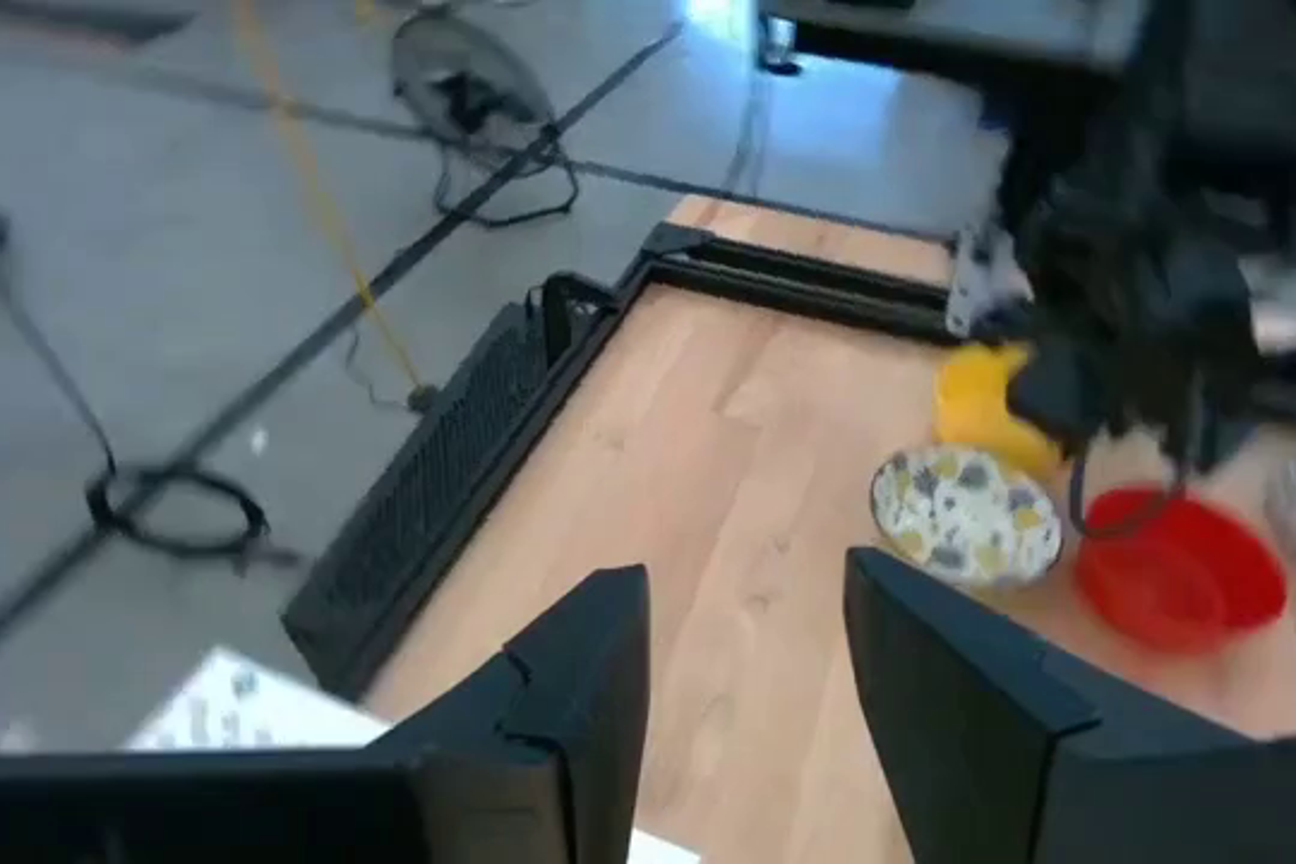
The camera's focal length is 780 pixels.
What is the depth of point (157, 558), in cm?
156.7
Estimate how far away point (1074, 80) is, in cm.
90.8
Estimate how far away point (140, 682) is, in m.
1.38
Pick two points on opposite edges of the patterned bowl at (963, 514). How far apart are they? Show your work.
True size ≈ 12.1 cm
Opposite edges: (880, 470), (1053, 564)
Apparent size = √((1053 - 880)² + (564 - 470)²) = 197 px
